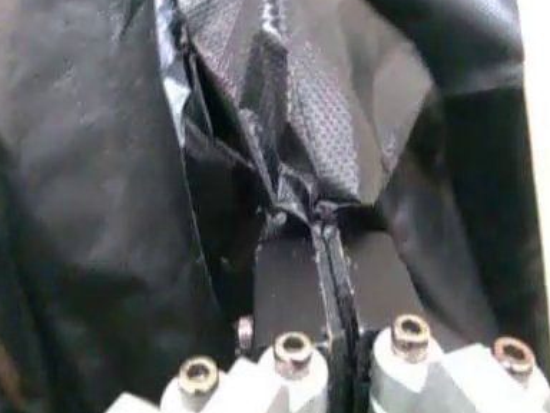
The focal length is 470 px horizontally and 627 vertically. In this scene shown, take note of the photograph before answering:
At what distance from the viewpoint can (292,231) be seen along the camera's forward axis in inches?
4.54

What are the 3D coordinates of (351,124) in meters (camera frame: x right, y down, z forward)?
(0.018, -0.015, 0.111)

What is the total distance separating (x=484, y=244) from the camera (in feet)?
0.57

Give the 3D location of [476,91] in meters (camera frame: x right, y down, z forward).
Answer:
(0.070, -0.030, 0.164)

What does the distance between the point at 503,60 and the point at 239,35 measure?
97 millimetres

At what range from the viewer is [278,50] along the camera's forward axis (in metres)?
0.11

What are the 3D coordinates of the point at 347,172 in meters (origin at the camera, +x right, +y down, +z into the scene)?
(0.017, -0.006, 0.108)

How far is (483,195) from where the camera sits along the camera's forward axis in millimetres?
173

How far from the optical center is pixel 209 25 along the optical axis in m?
0.12

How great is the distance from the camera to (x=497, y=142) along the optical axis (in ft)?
0.55

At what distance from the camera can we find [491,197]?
0.566 feet

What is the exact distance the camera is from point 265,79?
0.363 feet

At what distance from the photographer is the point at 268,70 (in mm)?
110
